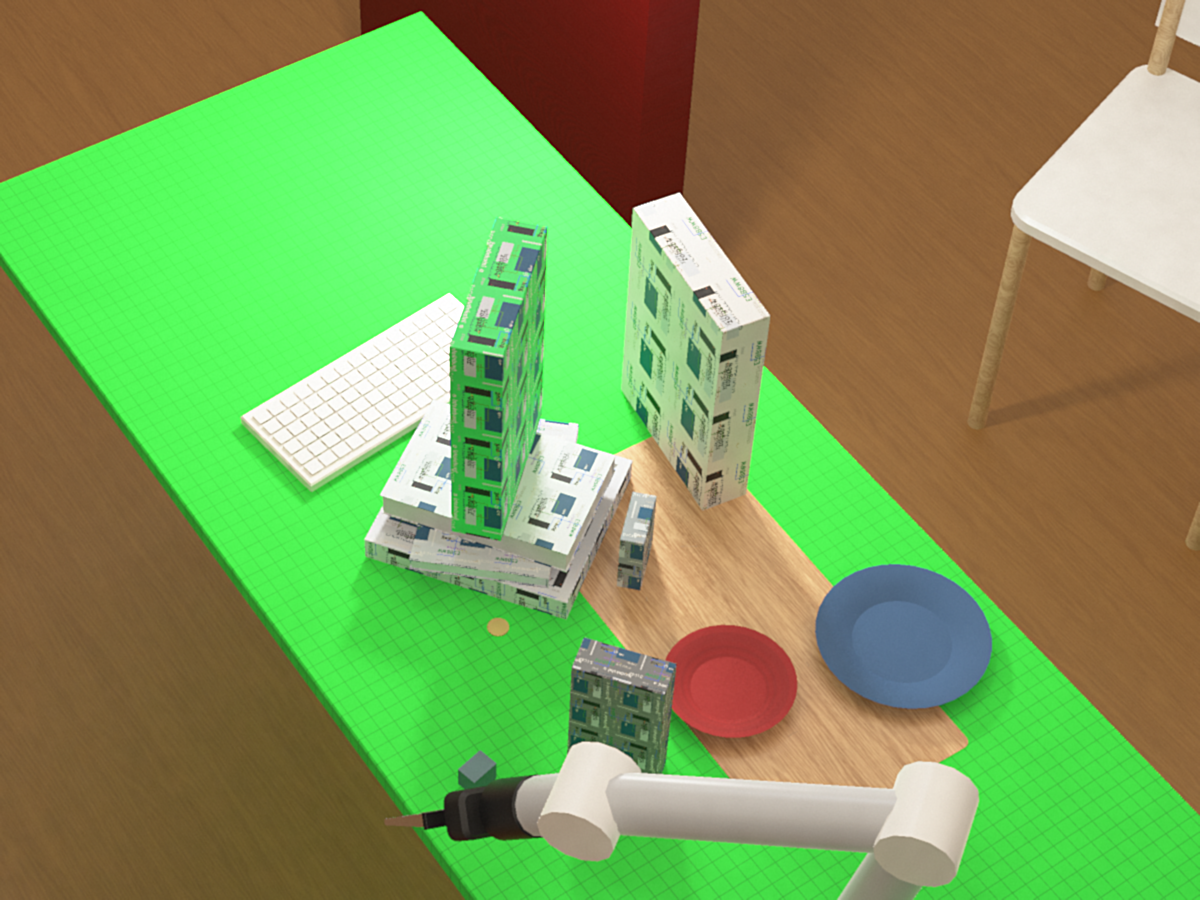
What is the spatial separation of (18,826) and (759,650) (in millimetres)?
1203

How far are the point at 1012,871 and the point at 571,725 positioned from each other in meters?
0.458

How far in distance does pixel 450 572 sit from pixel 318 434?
0.830 ft

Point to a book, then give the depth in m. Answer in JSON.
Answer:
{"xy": [539, 503], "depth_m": 2.546}

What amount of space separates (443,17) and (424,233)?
3.207 feet

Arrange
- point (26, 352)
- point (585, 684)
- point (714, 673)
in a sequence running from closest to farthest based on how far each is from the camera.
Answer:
1. point (585, 684)
2. point (714, 673)
3. point (26, 352)

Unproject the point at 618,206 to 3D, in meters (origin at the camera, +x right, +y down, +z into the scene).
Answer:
(0.027, -0.360, 3.558)

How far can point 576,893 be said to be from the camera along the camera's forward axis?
2337mm

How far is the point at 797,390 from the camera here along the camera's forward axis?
3.758 meters

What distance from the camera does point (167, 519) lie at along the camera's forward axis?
3.547 meters

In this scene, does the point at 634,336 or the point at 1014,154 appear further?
the point at 1014,154

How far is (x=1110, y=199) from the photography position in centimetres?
339.6

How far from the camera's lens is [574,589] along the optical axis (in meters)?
2.541

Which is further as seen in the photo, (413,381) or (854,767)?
(413,381)

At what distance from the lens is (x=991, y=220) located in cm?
401.8

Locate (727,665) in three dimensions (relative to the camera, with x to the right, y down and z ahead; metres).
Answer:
(0.133, 0.225, 2.511)

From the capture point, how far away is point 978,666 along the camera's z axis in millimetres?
2509

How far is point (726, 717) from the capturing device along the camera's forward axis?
2470 mm
